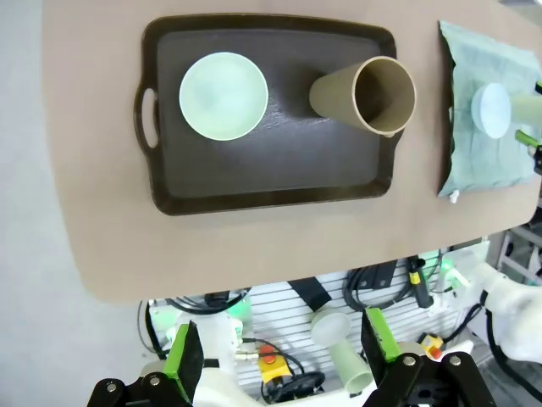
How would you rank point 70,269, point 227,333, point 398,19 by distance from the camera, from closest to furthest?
point 398,19 → point 227,333 → point 70,269

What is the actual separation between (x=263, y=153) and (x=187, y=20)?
23.8cm

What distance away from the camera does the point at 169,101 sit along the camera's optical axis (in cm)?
41.2

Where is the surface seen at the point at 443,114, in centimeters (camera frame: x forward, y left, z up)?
(56.5, -37.8, 20.4)

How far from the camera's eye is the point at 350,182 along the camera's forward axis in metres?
0.55

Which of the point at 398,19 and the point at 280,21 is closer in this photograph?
the point at 280,21

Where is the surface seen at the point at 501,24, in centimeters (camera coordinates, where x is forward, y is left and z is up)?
(53.8, -63.4, 50.2)

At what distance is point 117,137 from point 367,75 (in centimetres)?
36.3

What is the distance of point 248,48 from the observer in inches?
16.42

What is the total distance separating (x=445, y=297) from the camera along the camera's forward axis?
83.8cm

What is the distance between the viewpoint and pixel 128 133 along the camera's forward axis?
41.0 cm

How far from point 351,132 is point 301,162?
4.21 inches

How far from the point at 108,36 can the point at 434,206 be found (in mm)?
722

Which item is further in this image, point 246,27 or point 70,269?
point 70,269

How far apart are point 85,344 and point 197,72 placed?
64.13 inches

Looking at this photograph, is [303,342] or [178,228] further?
[303,342]

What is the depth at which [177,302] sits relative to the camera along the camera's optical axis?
0.64 meters

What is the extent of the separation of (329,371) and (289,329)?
0.871 feet

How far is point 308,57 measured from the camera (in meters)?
0.45

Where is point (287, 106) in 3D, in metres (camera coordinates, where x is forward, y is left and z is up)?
(0.466, -0.032, 0.163)

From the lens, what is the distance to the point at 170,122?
422mm

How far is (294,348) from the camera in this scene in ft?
2.69

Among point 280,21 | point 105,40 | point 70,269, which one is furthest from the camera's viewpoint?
point 70,269
